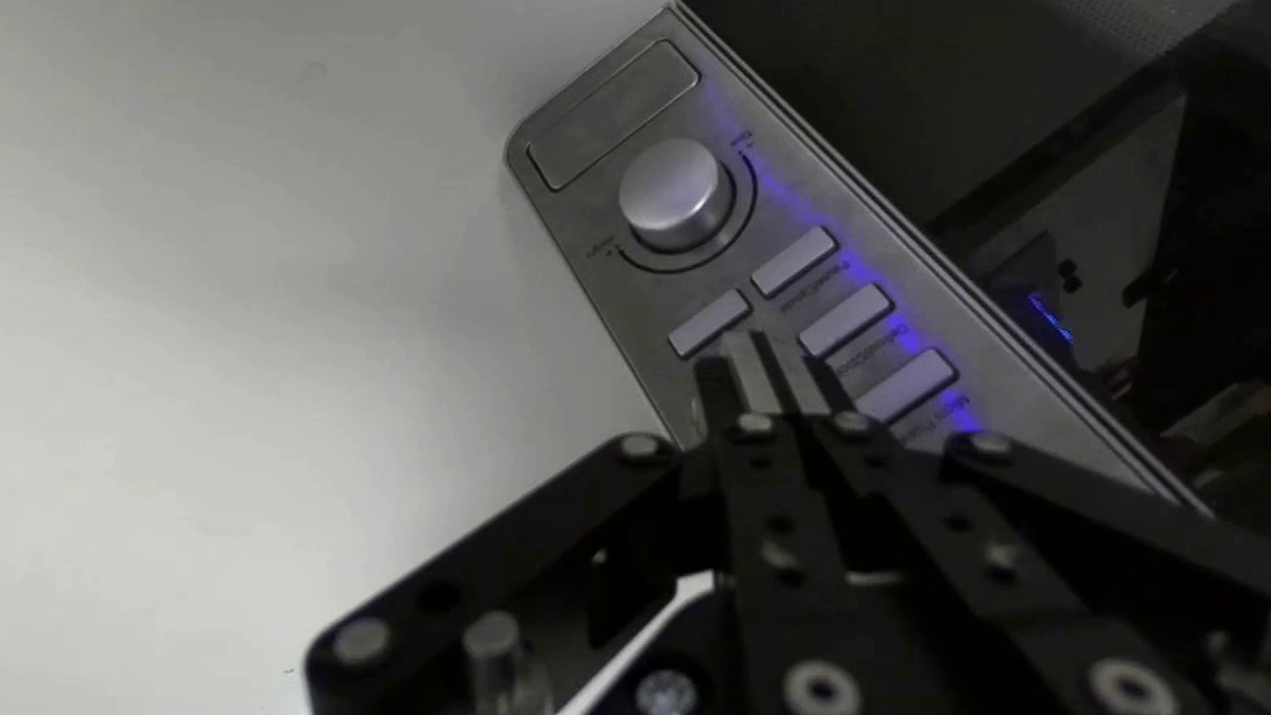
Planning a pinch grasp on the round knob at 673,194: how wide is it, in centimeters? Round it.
Around 3 cm.
